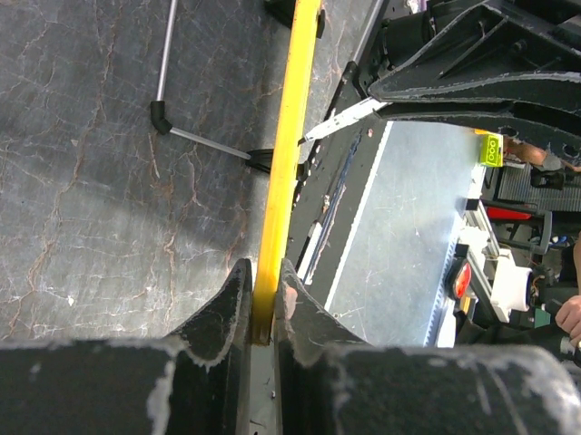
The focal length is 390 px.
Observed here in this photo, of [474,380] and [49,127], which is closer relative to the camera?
[474,380]

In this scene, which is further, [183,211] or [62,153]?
[183,211]

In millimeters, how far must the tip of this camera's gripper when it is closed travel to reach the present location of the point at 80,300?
176

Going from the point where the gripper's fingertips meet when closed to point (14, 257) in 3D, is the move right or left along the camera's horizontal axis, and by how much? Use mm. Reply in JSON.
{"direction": "left", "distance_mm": 157}

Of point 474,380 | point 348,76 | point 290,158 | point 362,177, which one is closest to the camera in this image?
point 474,380

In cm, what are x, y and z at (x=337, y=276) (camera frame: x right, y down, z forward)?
(5.8, 7.5, 49.8)

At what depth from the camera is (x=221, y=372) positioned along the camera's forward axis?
0.138ft

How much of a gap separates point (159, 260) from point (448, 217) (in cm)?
64.4

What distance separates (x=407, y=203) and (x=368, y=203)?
0.13 meters

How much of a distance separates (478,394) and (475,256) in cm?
92.6

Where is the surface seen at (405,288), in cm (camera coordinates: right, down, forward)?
(18.9, 11.9, 66.2)

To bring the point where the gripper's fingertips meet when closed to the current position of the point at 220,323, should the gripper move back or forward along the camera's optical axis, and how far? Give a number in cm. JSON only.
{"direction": "back", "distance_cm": 6.2}

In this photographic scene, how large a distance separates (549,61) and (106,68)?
27.0cm

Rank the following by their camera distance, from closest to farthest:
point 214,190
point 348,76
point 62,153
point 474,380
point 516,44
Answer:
1. point 474,380
2. point 516,44
3. point 62,153
4. point 214,190
5. point 348,76

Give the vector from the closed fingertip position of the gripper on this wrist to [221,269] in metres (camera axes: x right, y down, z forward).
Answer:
(-0.052, 0.028, 0.205)

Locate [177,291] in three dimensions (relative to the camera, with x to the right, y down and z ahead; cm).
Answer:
(-9.4, 6.1, 31.9)

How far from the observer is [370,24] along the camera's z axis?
52.4cm

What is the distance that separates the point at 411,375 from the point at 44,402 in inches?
1.20

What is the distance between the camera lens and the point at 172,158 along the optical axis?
309mm

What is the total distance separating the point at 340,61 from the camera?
0.48 metres

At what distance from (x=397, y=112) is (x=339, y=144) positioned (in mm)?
237

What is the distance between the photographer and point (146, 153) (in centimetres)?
29.1

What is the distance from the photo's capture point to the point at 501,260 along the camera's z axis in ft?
3.37

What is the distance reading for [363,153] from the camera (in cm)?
53.4

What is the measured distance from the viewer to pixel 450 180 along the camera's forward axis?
79.7 centimetres

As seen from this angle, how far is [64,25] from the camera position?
0.24 m

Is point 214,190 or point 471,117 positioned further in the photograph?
point 214,190
